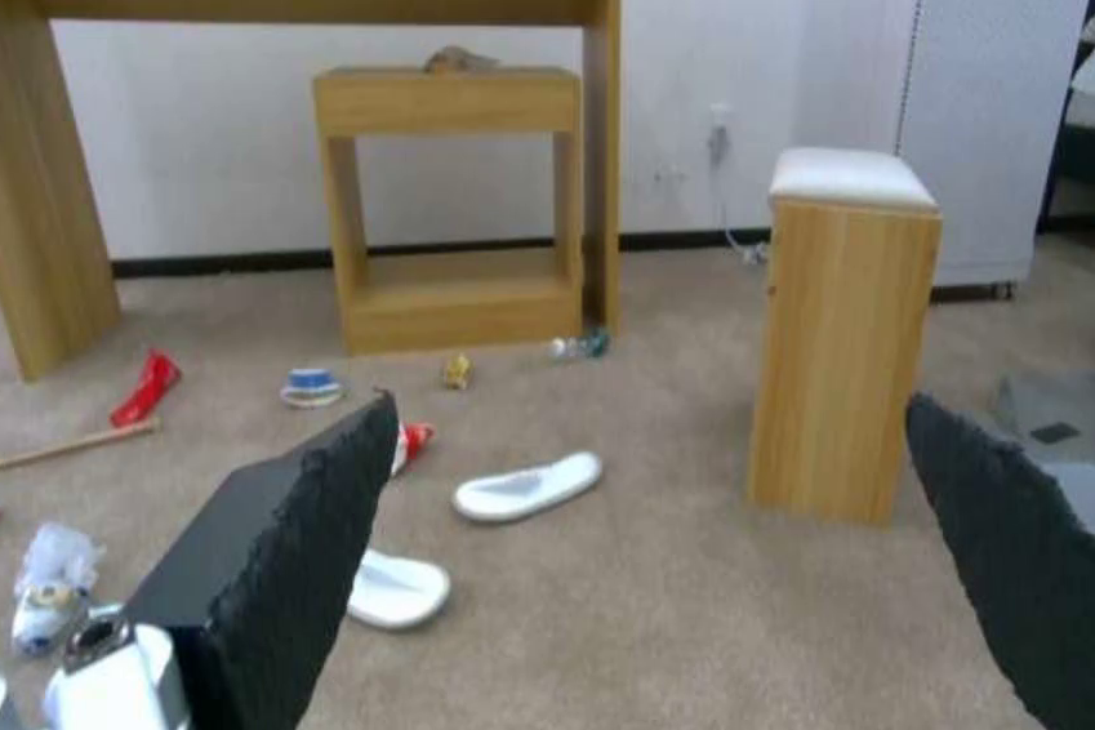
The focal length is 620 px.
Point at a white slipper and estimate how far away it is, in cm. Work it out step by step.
Location: (497, 499)
Opposite edges: (456, 510), (600, 472)
Span in pixels = √((600 - 456)² + (510 - 472)²) = 149 px
Actual span ≈ 25.0 cm
Distance = focal length × actual span / span in pixels = 620 × 25.0 / 149 = 104.0 cm
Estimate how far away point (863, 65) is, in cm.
172.3
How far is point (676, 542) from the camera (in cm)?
98.5
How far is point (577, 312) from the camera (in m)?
1.569
